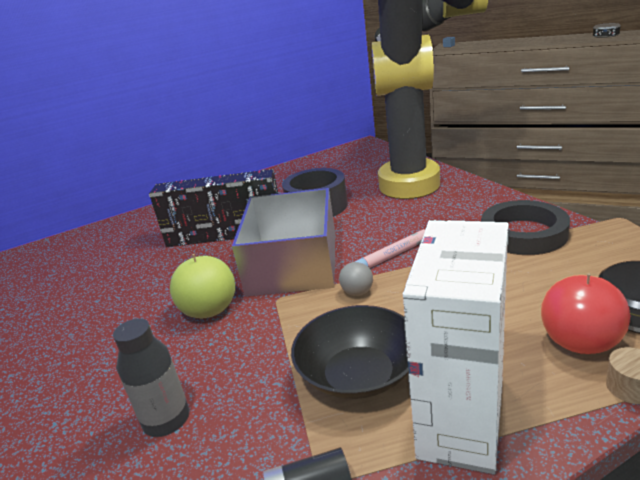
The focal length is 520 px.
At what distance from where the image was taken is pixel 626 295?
49.6 cm

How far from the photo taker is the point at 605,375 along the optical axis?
1.509 feet

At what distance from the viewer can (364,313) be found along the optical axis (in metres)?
0.54

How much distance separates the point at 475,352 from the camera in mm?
341

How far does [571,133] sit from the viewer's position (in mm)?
1904

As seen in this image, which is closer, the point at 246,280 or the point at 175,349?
the point at 175,349

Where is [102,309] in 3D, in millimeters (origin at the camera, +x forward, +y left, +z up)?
(671, 278, -89)

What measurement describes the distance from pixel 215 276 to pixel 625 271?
431mm

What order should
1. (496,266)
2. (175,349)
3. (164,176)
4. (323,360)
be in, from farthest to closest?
(164,176), (175,349), (323,360), (496,266)

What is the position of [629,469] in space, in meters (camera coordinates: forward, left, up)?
(1.159, -0.684, -0.507)

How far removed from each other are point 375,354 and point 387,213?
32.0 cm

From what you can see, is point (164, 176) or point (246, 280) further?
point (164, 176)

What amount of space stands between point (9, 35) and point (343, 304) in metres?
0.63

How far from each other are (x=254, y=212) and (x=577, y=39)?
165.5 cm

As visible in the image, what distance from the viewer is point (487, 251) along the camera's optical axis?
14.40 inches

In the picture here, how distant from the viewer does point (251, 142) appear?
1010 mm

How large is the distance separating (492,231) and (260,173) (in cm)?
44.0

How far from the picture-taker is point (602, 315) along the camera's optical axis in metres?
0.45

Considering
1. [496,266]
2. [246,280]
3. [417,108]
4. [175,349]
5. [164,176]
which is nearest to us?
[496,266]

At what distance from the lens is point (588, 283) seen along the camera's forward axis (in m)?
0.47

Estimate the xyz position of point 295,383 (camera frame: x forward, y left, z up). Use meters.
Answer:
(0.505, 0.024, -0.138)

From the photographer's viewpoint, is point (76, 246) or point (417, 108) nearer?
point (417, 108)

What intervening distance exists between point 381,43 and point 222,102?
1.125 feet
